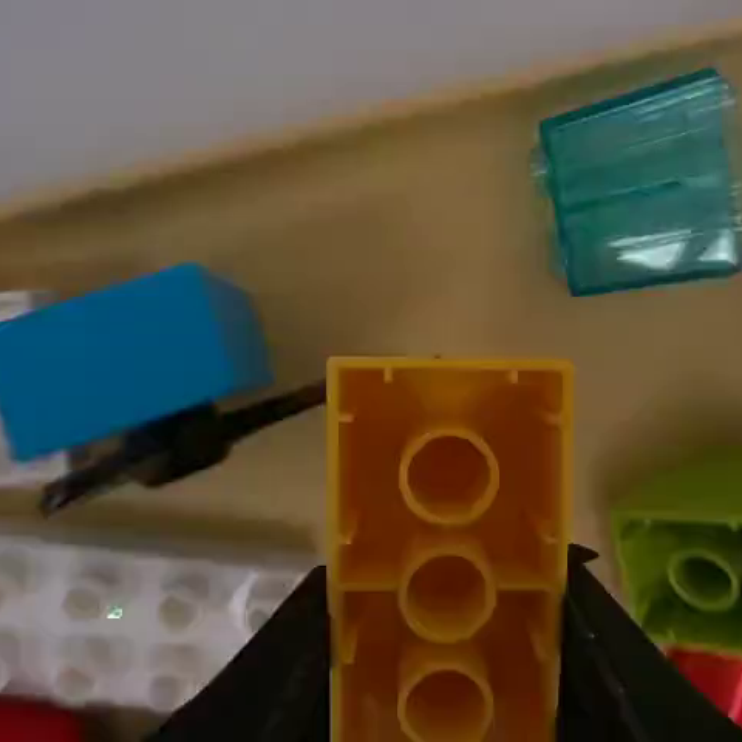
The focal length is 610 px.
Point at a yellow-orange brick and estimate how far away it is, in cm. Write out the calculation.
Location: (449, 526)
Edges: (328, 549), (566, 549)
Span in the image = 566 − 328 = 238 px
Real span ≈ 3.2 cm
Depth = focal length × real span / span in the image = 610 × 3.2 / 238 = 8.2 cm
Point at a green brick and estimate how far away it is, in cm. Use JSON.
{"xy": [718, 555], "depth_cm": 11.4}
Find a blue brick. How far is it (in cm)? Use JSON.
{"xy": [121, 357], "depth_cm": 9.0}
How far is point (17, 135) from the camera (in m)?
0.107
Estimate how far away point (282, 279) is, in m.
0.118
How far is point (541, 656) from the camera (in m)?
0.082
